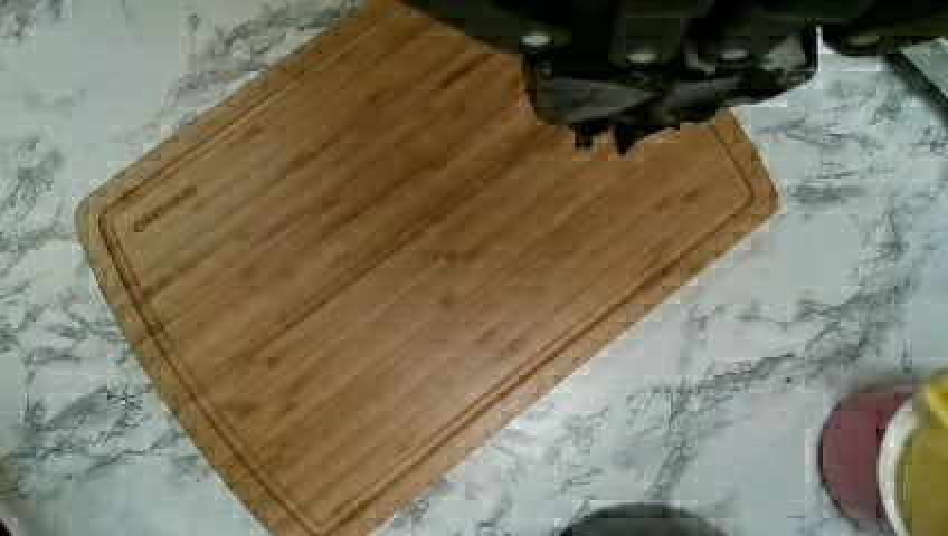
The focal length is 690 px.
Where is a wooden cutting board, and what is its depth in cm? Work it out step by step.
Position in the image: (414, 269)
Edge pixels: (288, 58), (549, 388)
Size in the image = √((549 - 288)² + (388 - 58)²) = 421 px
Physical size ≈ 29.2 cm
Depth = focal length · physical size / size in the image = 690 · 29.2 / 421 = 47.9 cm
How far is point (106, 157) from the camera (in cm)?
49.2
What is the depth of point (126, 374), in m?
0.47
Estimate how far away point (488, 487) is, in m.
0.46
